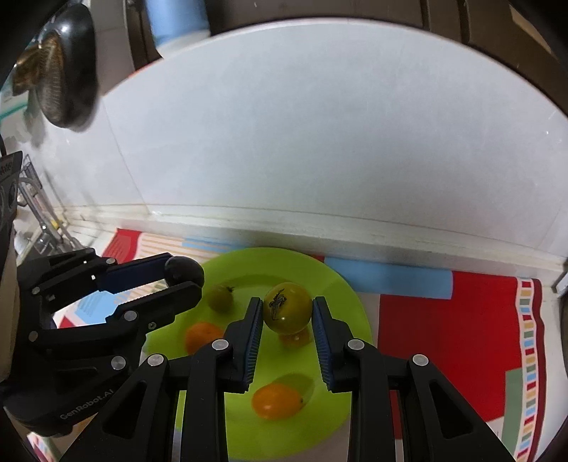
What distance is the brownish-yellow fruit at (287, 313) from the camera at? Round it.
11 cm
Can you estimate how wide the brownish-yellow fruit at (287, 313) actually is? Round it.
3 cm
I want to know how far the green fruit at (219, 295) is from the camera. Round it.
21 cm
